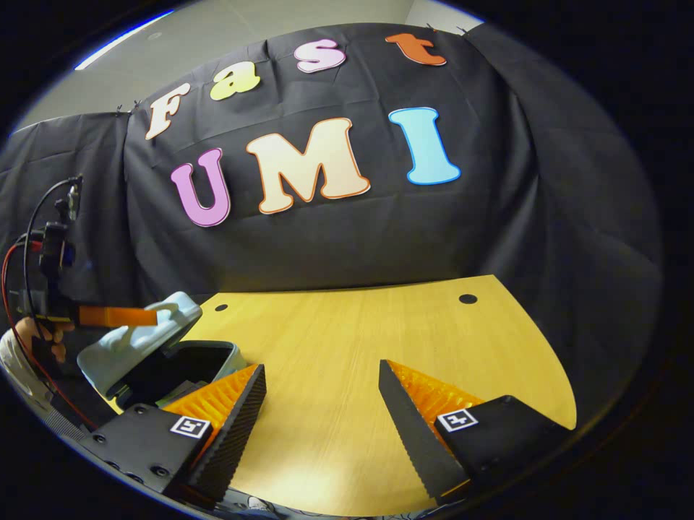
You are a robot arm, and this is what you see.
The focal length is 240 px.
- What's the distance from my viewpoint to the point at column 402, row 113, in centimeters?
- ~56.1 cm
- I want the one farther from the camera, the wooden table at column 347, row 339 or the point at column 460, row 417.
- the wooden table at column 347, row 339
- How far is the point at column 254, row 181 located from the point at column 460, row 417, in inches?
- ~30.4 in
